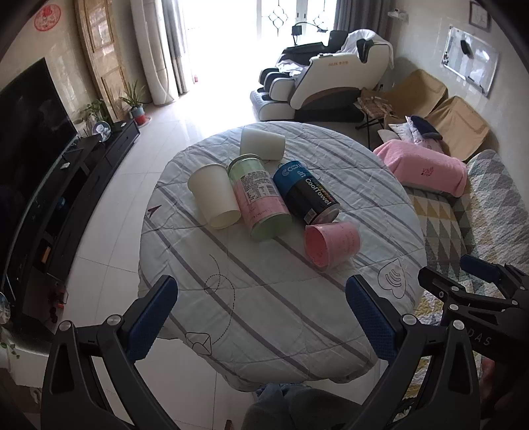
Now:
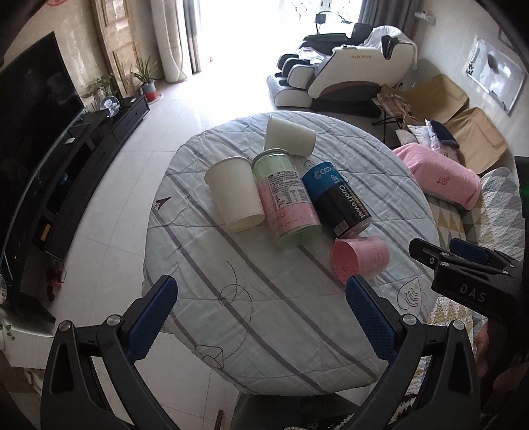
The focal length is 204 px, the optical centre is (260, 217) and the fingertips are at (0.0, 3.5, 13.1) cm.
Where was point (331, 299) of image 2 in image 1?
[309, 283]
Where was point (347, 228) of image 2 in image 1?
[316, 215]
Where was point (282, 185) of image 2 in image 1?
[252, 183]
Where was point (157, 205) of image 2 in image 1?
[149, 213]
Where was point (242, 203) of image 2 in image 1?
[219, 202]
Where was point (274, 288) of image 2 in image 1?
[253, 276]
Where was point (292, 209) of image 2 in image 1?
[261, 202]
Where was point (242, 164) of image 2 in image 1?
[218, 169]
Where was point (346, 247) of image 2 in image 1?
[315, 232]
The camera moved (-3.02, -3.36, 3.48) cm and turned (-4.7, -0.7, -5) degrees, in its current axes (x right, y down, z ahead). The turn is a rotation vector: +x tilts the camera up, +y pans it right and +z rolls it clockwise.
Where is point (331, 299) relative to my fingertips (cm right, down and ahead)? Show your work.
Match in image 1: (309, 283)
Lens distortion: too large to triangulate
Estimated depth: about 25.1 cm
Right of the camera: about 9.8 cm
Down from the camera: about 11.2 cm
Offset = (right, down, depth) - fingertips = (9.8, 11.2, 25.1) - (0.0, 3.5, 13.1) = (9.8, 7.7, 12.0) cm
Between the fingers? no
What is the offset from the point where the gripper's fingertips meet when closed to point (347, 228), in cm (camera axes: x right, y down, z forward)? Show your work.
Match in image 1: (316, 215)
Lens distortion: too large to triangulate
Estimated depth: about 25.1 cm
Right of the camera: about 11.6 cm
Down from the camera: about 1.4 cm
Offset = (right, down, depth) - fingertips = (11.6, 1.4, 25.1) - (0.0, 3.5, 13.1) = (11.6, -2.1, 12.0) cm
Between the fingers? no
